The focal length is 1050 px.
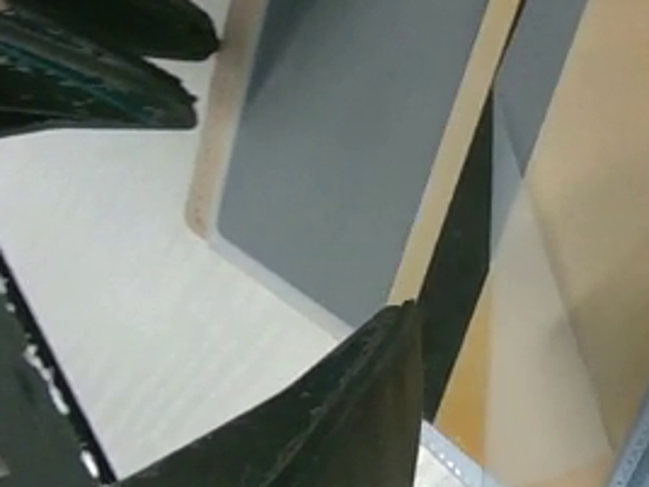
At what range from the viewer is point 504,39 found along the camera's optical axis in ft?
0.571

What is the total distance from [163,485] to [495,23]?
0.111m

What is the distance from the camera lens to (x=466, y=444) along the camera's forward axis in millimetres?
189

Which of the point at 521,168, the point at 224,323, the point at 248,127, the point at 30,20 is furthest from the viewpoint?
the point at 224,323

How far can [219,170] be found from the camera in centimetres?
24.0

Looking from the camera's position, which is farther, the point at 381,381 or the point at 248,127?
the point at 248,127

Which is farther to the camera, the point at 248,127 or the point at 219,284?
the point at 219,284

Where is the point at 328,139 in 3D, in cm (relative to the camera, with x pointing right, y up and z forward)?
(0.2, 2.0, 21.0)

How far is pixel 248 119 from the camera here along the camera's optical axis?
229 mm

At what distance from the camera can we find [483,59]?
0.584ft

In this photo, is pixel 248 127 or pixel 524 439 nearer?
pixel 524 439

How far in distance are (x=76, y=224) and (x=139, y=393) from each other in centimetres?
4.9

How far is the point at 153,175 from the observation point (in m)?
0.270

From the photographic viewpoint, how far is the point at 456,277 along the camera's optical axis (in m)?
0.187

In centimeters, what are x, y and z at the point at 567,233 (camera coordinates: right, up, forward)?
(4.0, 0.1, 16.9)

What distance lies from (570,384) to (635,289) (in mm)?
21

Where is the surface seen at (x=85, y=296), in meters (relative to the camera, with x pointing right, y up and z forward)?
(-0.060, -0.014, 0.299)

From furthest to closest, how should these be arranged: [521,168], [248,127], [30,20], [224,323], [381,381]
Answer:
[224,323], [248,127], [30,20], [521,168], [381,381]

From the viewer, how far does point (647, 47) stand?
154 mm

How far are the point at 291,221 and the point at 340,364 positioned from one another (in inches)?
4.08

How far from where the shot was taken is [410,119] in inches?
7.58
